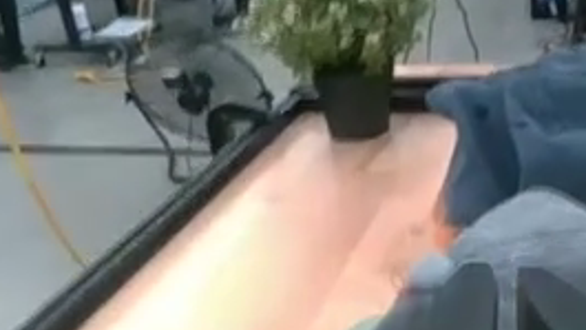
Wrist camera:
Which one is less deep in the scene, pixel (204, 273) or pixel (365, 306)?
pixel (365, 306)

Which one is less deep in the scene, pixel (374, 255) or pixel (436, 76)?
pixel (374, 255)

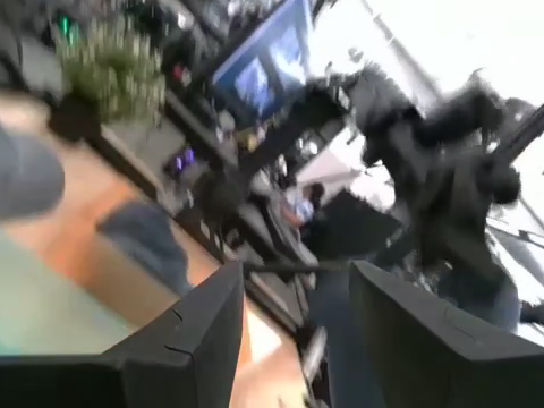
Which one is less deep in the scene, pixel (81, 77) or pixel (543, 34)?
pixel (81, 77)

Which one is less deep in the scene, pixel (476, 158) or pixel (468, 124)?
pixel (476, 158)

